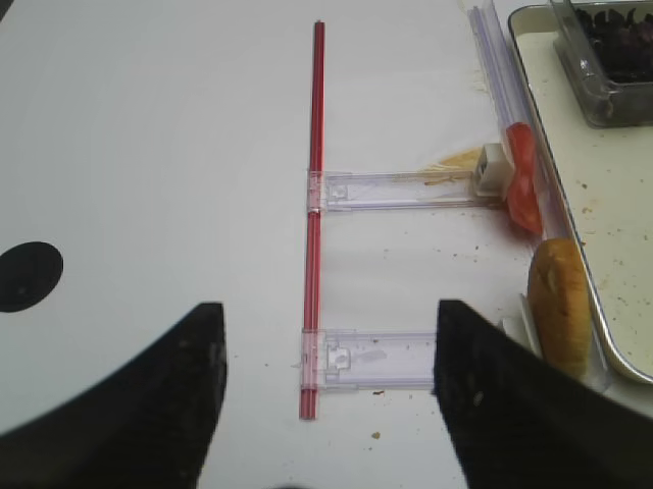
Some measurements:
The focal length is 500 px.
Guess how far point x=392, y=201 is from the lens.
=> 15.8in
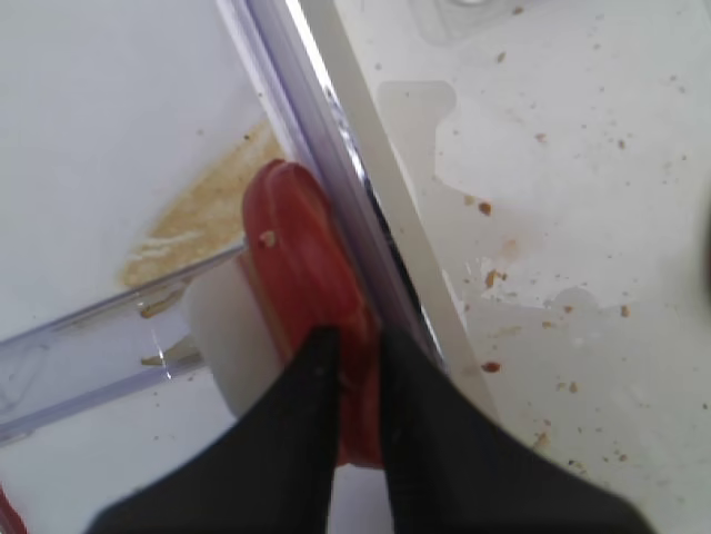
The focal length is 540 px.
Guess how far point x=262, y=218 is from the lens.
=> 5.3in
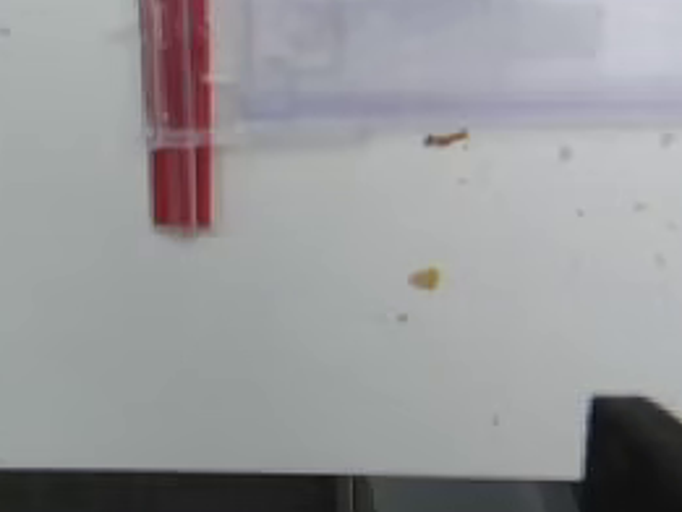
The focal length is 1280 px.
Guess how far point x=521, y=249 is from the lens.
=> 8.8in
